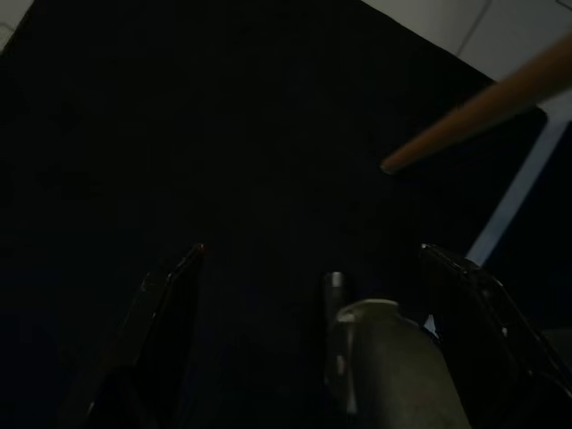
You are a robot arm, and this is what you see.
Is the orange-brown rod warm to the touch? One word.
Unknown
distance camera the point near (474, 112)
(in centimetres) No need to be exact.
Roughly 25 cm.
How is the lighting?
The photo is very dim, with much of the scene nearly black.
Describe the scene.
Two dark gripper fingers reach in from the bottom over a large black surface, with a dull metallic-looking object between them. A tapered orange-brown rod comes in from the upper right, near a narrow grey strip. Pale flooring or tiles show at the top corners.
